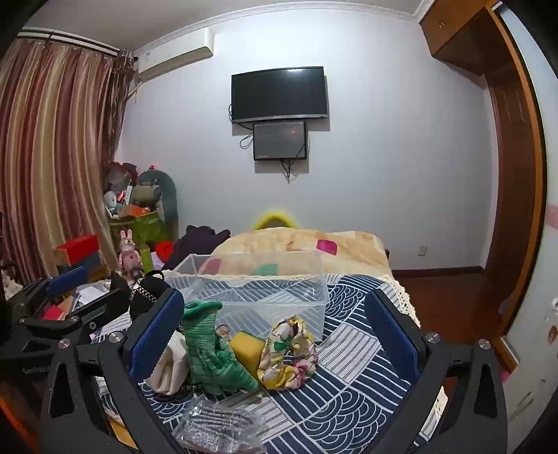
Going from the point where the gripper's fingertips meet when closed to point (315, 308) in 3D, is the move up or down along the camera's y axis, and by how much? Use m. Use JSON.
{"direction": "down", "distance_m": 0.055}

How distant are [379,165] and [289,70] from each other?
0.995 m

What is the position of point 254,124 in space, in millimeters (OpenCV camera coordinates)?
(-142, -810, 1480)

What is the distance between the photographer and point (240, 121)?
1.486 meters

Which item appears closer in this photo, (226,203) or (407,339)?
(407,339)

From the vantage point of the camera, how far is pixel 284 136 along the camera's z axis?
1.454 metres

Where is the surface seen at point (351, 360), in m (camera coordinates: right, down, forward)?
(0.095, 0.158, 0.218)

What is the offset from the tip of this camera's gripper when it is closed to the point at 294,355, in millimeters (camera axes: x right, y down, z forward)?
(22, 102, 85)

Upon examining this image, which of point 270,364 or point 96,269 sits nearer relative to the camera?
point 270,364

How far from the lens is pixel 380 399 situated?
154mm

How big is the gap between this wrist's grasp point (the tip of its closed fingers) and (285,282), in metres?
0.307

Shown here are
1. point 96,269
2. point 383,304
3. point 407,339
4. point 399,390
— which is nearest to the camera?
point 407,339

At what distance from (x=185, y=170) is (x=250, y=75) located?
38.72 inches

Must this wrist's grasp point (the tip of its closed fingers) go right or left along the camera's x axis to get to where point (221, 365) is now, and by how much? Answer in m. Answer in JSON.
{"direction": "left", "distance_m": 0.049}

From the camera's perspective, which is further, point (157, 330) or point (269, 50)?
point (269, 50)

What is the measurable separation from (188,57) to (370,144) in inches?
69.46

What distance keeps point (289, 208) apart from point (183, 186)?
953mm

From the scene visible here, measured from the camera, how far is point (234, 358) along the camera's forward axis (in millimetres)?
178

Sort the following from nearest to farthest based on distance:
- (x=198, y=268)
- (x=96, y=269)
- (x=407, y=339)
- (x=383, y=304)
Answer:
(x=407, y=339) < (x=383, y=304) < (x=198, y=268) < (x=96, y=269)

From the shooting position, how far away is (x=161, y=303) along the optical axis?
0.087 metres

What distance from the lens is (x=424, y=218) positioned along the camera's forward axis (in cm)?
147.1

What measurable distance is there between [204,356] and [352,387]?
0.162m

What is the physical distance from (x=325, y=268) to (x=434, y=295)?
1343 millimetres

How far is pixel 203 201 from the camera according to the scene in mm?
1786

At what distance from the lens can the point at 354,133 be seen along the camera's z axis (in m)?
1.414

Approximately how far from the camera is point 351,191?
5.065 feet

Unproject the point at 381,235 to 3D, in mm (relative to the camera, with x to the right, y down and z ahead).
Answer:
(869, 25, 1592)
